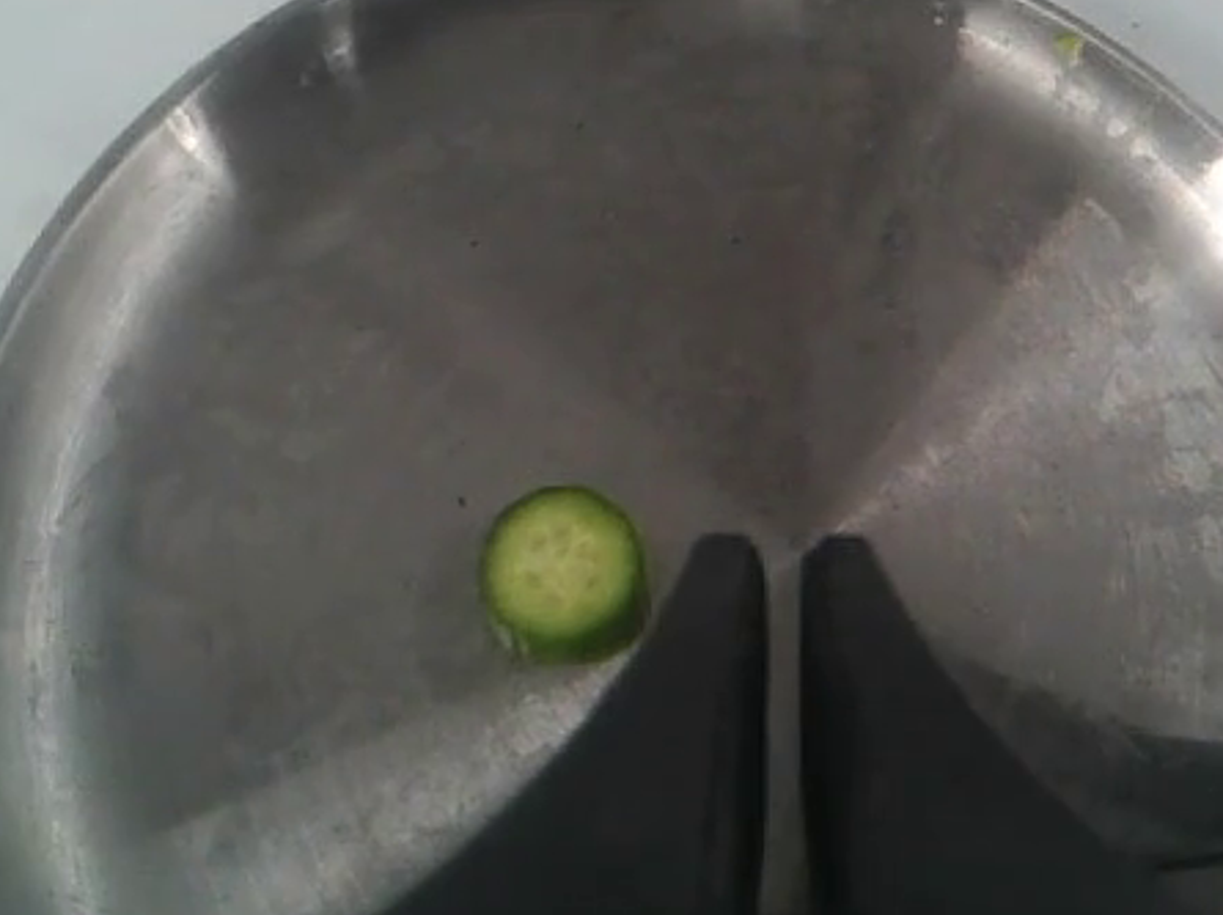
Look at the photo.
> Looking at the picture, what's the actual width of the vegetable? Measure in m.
0.026 meters.
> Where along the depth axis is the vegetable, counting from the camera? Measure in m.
0.215 meters.
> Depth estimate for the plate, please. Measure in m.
0.235 meters.
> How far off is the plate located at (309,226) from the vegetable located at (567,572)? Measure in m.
0.076 meters.
